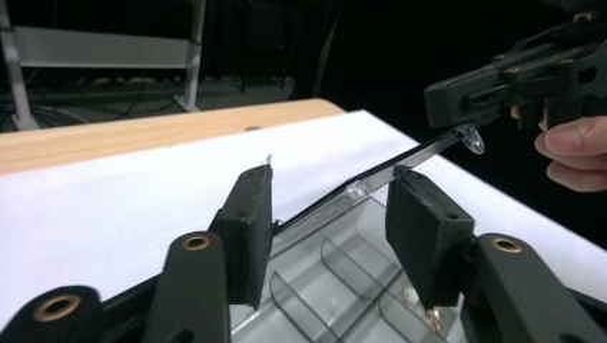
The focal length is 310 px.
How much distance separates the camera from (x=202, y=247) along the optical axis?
0.222 ft

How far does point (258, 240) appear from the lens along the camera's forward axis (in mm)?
79

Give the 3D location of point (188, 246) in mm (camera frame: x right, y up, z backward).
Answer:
(-25, -16, -68)

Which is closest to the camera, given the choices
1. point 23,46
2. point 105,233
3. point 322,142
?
point 105,233

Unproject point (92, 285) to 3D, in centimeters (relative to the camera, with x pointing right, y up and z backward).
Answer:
(-13.3, -7.1, -19.4)

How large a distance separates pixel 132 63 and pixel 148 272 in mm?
1641

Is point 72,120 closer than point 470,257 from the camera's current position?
No

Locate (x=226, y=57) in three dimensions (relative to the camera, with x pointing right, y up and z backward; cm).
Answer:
(-54.6, 81.1, -220.5)

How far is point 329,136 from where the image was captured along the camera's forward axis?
18.62 inches

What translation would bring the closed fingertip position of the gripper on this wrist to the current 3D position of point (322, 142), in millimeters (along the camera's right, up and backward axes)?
(18, 50, -337)

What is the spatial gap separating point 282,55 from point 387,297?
244.6 cm

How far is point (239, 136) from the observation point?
1.299ft

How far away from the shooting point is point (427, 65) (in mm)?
1119

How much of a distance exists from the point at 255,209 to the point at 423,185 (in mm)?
47

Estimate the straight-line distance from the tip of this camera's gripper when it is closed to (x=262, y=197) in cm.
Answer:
3.4

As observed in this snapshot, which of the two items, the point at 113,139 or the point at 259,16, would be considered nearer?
the point at 113,139

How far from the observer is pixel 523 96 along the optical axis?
0.173m

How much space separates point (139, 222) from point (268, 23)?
89.90 inches

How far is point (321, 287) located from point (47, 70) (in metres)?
1.954

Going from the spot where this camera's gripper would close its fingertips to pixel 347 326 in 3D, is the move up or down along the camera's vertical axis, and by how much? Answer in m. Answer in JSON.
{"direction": "down", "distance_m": 0.103}

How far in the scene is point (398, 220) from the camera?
3.60 inches

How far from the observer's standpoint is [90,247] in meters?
0.214

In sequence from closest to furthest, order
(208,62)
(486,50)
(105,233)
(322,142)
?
(105,233) < (322,142) < (486,50) < (208,62)

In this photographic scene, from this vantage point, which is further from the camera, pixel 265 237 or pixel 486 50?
pixel 486 50

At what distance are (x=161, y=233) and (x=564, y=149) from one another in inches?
11.17

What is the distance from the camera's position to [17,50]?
1254 mm

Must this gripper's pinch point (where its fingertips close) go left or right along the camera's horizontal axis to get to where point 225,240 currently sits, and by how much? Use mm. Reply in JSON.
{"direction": "left", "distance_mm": 28}
